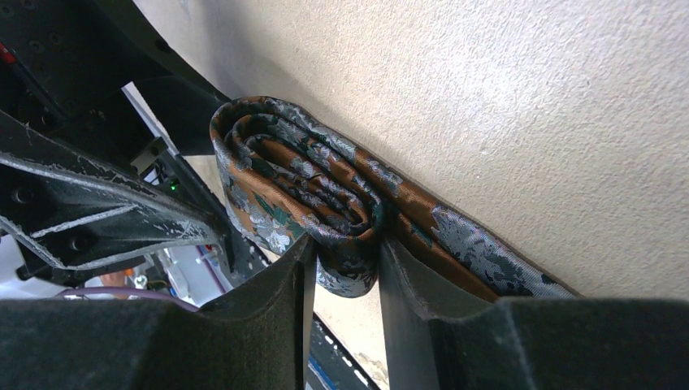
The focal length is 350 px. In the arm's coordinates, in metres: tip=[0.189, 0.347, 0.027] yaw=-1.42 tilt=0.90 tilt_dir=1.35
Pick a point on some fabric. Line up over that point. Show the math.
Fabric: at (307, 184)
Where the gripper would land: (376, 220)
Error right in the picture ~ -0.018 m
Error up in the picture ~ 0.020 m
Picture right, in the arm's axes = (cos(yaw), sin(yaw)) = (cos(-1.42), sin(-1.42)) = (0.150, -0.989)
Picture up, in the arm's axes = (-sin(yaw), cos(yaw)) = (0.989, 0.150)
Move = error right * picture right + error up * picture up = -0.018 * (0.150, -0.989) + 0.020 * (0.989, 0.150) = (0.017, 0.021) m
Target = tip + move = (0.189, 0.347) + (0.017, 0.021) = (0.206, 0.368) m
Distance to move = sqrt(0.017**2 + 0.021**2) = 0.027 m
Already lined up (within 0.02 m)? 0.027 >= 0.02, so no
